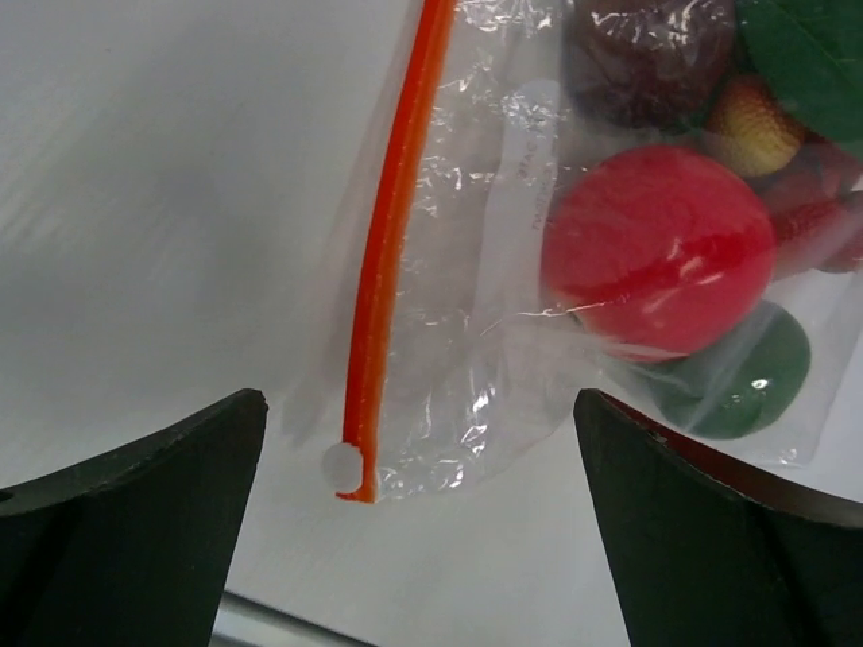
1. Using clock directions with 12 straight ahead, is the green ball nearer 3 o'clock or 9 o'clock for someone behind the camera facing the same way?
3 o'clock
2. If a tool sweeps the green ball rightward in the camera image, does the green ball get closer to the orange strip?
No
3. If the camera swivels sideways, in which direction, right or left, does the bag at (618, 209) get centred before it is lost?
Right
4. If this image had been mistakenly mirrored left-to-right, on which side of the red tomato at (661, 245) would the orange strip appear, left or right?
Right
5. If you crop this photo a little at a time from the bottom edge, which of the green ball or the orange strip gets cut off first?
The green ball
